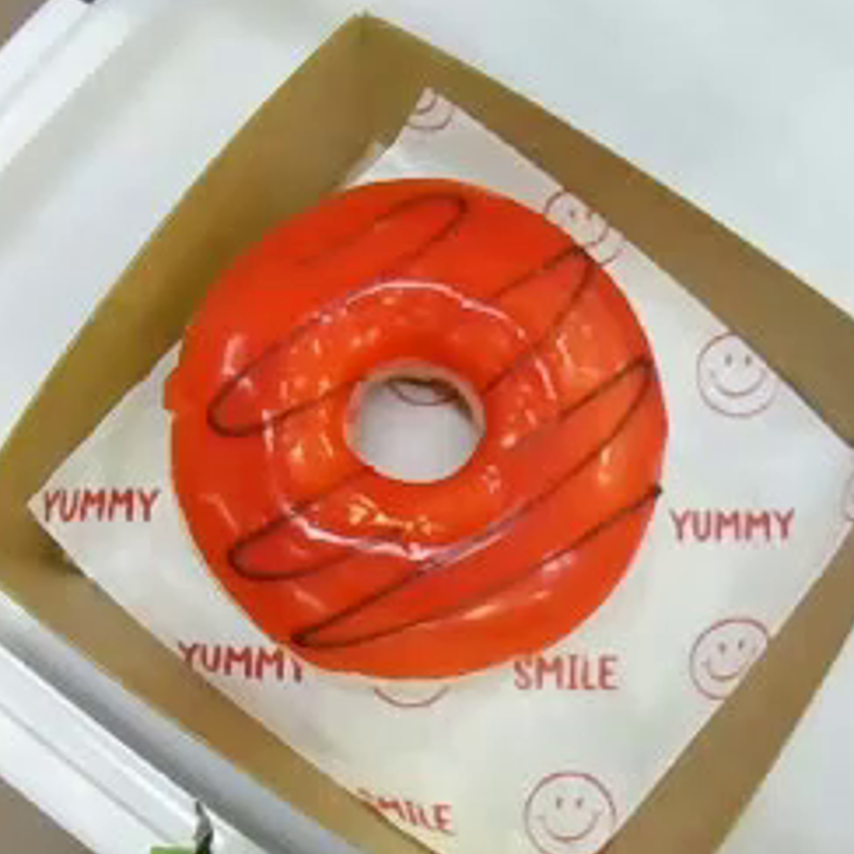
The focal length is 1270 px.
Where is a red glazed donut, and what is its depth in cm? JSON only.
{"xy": [390, 579], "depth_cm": 21.3}
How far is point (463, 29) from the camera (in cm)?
26.6
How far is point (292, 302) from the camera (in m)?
0.22
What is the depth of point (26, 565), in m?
0.22
